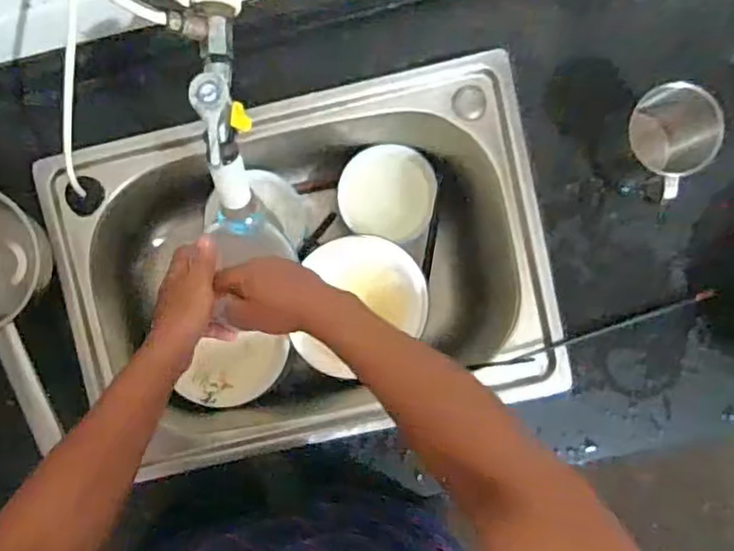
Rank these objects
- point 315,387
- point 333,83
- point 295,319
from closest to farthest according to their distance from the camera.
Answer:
point 295,319
point 333,83
point 315,387

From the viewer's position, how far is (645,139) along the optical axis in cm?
70.9

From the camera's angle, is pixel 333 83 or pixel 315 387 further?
pixel 315 387

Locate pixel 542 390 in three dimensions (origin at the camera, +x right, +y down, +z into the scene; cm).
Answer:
(18.0, 12.5, 67.6)

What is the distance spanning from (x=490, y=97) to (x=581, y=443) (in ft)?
1.218

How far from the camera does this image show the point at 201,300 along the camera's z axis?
547 millimetres

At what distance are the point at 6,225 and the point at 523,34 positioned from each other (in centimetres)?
57.8

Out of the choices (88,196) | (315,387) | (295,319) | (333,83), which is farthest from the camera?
(315,387)

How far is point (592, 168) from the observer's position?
2.306 ft

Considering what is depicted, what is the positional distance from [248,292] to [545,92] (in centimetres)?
37.7

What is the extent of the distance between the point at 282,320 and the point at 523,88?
35.9cm

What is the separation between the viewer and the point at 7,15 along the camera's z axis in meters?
0.527

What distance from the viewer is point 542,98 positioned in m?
0.697

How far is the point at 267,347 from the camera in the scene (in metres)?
0.793

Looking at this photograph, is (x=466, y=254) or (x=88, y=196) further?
(x=466, y=254)

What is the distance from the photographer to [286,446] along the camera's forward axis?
0.630 metres

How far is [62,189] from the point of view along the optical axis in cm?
60.9

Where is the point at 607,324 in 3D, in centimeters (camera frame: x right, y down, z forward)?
(24.3, 5.5, 68.6)

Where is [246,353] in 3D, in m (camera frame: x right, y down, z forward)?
(-0.160, 0.105, 0.787)

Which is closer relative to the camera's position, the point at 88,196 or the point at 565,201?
the point at 88,196

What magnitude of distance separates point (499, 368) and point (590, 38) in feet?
1.130

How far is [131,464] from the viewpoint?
1.508ft

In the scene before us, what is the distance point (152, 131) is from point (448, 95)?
0.309 meters
